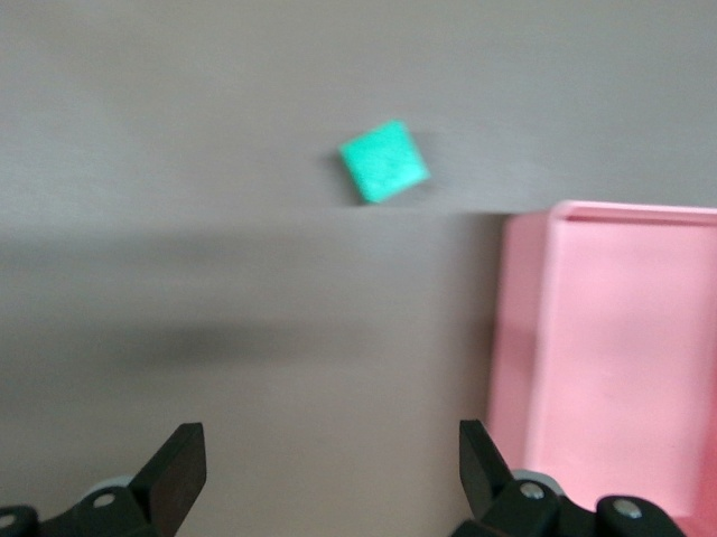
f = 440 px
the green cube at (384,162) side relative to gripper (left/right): right
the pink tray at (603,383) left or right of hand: right
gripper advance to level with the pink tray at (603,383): 24.8cm
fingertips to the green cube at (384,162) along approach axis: 18.2cm
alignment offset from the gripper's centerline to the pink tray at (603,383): right by 25.0cm, down by 8.0cm
